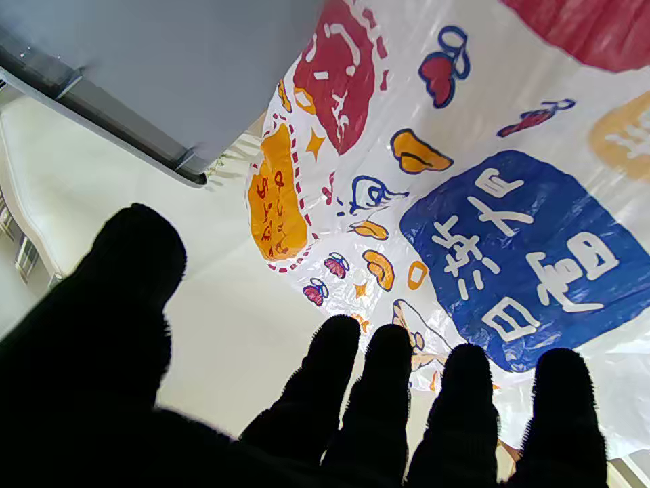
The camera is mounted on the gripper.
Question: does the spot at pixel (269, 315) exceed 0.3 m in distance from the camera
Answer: Yep.

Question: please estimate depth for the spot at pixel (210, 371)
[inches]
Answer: 21.9 in.

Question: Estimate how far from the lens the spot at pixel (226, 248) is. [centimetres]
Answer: Roughly 61.8 cm from the viewpoint.

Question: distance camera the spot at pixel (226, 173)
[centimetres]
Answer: It's 67.0 cm away.

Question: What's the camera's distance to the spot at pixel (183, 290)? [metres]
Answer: Somewhere near 0.603 m.

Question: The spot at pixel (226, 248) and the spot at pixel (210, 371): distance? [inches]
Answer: The distance is about 7.7 in.

